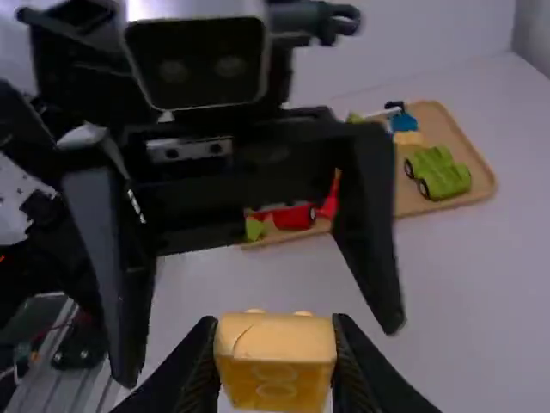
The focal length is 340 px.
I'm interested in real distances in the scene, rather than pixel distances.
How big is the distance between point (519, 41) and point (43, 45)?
0.80m

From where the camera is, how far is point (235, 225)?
17.6cm

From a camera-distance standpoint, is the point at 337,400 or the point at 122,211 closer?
the point at 337,400

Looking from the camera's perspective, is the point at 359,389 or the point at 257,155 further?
the point at 257,155

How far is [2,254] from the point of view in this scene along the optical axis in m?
0.35

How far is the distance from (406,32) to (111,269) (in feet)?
2.40

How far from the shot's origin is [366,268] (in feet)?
0.47

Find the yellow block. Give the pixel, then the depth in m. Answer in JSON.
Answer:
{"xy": [275, 356], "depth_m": 0.081}

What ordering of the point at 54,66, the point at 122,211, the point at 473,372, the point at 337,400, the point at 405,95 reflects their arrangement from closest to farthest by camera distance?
the point at 337,400 < the point at 122,211 < the point at 54,66 < the point at 473,372 < the point at 405,95

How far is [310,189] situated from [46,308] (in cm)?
51.2

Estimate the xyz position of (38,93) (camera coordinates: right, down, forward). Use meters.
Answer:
(-0.146, -0.072, 0.205)

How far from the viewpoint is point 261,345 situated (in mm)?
82

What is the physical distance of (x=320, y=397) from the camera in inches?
3.71

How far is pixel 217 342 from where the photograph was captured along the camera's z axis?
0.08m

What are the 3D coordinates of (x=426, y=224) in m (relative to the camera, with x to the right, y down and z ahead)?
(0.196, 0.019, 0.437)

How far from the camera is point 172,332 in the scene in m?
0.44

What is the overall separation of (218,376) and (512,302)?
358mm

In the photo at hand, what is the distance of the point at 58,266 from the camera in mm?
360
